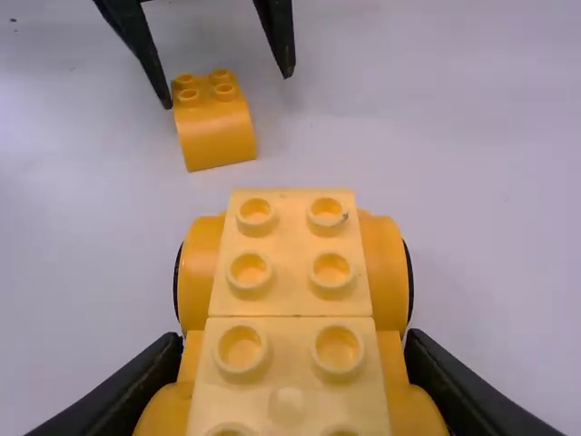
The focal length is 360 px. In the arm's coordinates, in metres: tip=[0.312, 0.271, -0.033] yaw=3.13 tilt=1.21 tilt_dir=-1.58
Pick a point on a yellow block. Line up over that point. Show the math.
Yellow block: pixel (211, 109)
Spot straight below the gripper: (294, 352)
Gap right in the image ≈ -0.035 m
Gap up in the image ≈ 0.103 m
Image right, in the arm's axes = (cos(yaw), sin(yaw)) = (cos(3.13), sin(3.13)) = (-1.000, 0.012)
Image up, in the arm's axes = (-sin(yaw), cos(yaw)) = (-0.012, -1.000)
Move = gap right × image right + gap up × image up = -0.035 × (-1.000, 0.012) + 0.103 × (-0.012, -1.000) = (0.034, -0.103) m
New position = tip + move = (0.312, 0.271) + (0.034, -0.103) = (0.346, 0.168) m
Length of the move = √(0.034² + (-0.103)²) = 0.108 m
Lined up to begin with (within 0.02 m)? 0.108 ≥ 0.02, so no
